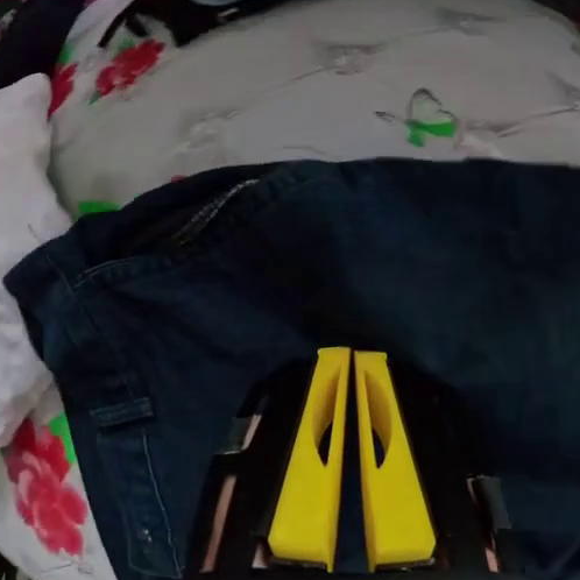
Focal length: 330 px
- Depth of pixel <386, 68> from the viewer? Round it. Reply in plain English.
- The estimated depth of pixel <386, 68> from the camera is 22 cm.
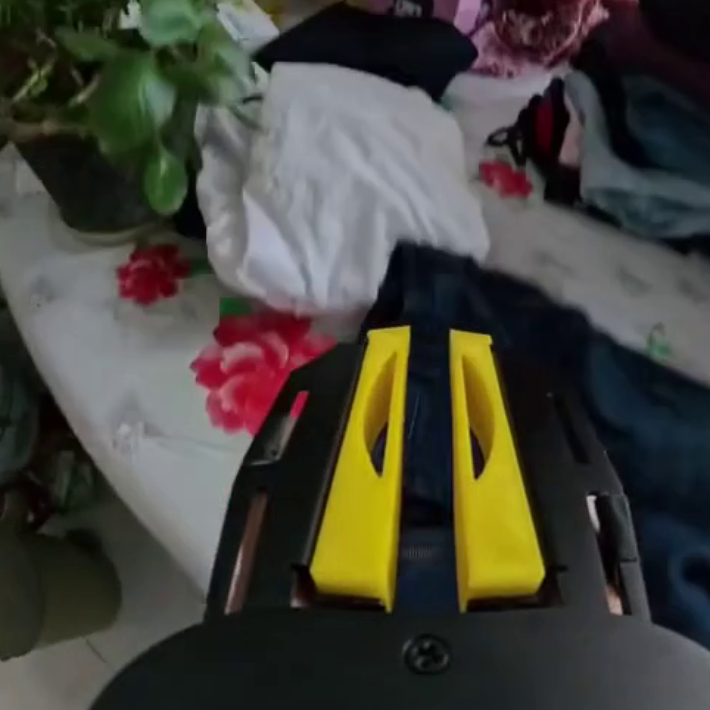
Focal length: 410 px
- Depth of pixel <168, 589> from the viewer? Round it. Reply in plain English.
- The estimated depth of pixel <168, 589> from the camera is 103 cm.
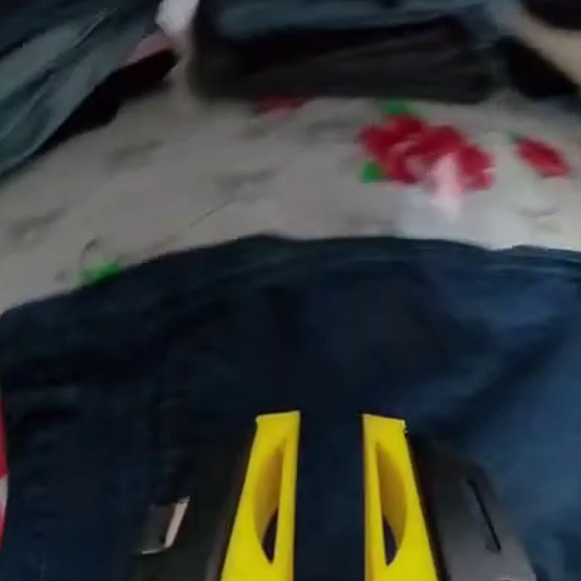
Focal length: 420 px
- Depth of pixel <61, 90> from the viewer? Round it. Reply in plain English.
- The estimated depth of pixel <61, 90> from the camera is 39 cm.
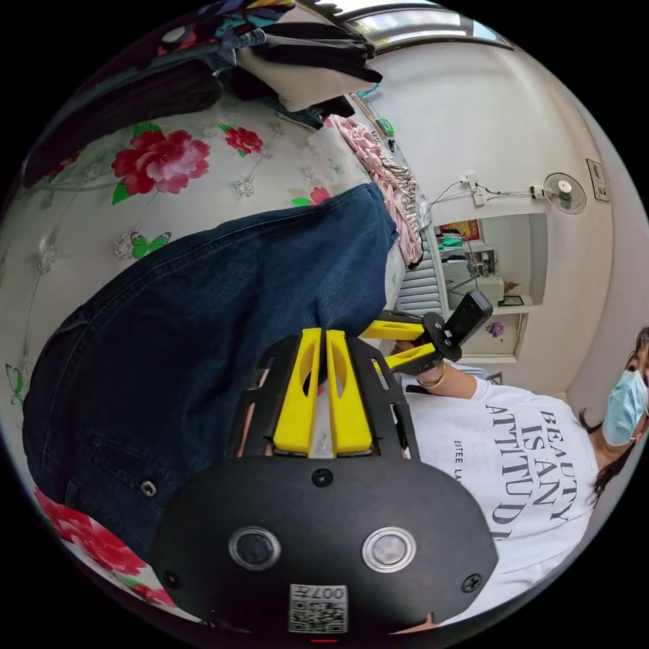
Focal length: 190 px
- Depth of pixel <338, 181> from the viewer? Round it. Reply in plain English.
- The estimated depth of pixel <338, 181> from the camera is 43 cm.
